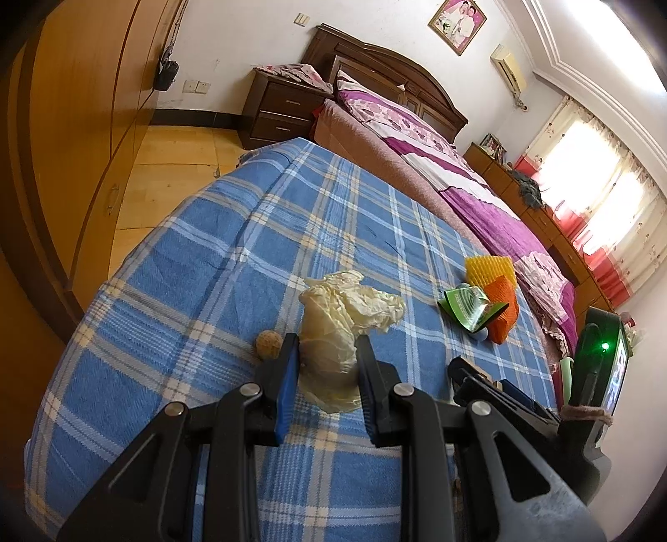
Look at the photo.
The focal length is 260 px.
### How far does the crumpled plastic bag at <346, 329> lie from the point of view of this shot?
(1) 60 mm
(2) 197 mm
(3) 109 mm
3

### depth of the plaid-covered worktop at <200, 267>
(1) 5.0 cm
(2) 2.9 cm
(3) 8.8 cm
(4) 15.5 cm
4

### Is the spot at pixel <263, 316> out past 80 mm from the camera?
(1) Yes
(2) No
1

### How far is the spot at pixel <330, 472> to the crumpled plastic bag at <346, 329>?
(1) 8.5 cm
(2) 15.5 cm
1

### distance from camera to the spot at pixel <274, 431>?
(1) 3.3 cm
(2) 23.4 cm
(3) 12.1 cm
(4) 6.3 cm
4

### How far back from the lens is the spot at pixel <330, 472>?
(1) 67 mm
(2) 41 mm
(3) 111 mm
3

